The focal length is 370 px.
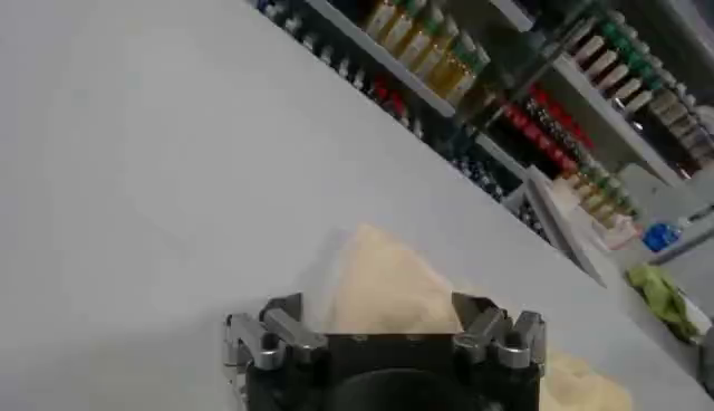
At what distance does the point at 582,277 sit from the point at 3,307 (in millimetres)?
809

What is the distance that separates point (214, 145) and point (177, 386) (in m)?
0.170

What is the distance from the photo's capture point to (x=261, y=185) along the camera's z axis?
0.276m

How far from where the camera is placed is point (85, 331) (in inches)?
5.81

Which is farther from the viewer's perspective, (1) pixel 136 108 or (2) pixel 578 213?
(2) pixel 578 213

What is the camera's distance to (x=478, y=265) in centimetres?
43.6

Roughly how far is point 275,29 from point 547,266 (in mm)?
558

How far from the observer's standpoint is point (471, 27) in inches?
58.06

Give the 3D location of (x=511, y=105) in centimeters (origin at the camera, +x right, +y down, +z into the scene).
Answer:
(55.1, -37.6, 131.8)

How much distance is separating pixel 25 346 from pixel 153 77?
0.689 feet

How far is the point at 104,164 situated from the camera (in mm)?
201

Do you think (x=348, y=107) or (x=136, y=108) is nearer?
(x=136, y=108)

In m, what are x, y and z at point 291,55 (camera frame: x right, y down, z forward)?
(-0.088, -0.206, 0.488)

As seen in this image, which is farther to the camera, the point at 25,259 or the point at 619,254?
the point at 619,254

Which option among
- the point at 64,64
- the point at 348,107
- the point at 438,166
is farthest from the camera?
the point at 438,166

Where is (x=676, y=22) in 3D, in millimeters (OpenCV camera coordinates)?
(1077, -633, 1241)

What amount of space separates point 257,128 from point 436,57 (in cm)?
107.1

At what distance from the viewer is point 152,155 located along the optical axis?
0.227 meters

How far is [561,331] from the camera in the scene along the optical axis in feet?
1.534

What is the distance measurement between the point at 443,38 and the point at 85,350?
1.300m

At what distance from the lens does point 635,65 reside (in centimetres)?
125.6

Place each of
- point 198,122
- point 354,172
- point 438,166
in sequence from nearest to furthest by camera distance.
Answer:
point 198,122 → point 354,172 → point 438,166

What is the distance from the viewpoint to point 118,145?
0.707ft
